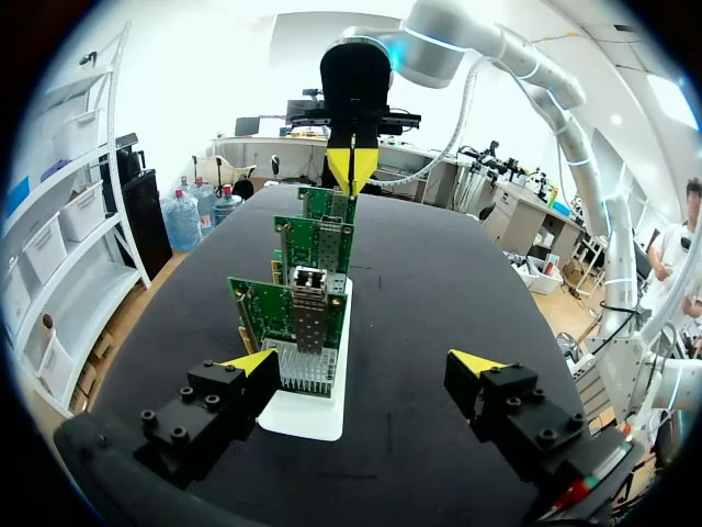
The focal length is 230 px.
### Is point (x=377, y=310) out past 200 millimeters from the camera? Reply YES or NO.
YES

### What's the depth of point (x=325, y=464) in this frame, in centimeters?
14.7 centimeters

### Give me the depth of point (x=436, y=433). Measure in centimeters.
18.3 centimeters

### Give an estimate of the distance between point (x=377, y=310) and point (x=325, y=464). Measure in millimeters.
212 millimeters

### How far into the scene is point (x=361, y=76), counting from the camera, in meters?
0.170 meters

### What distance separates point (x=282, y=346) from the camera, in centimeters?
13.0 centimeters

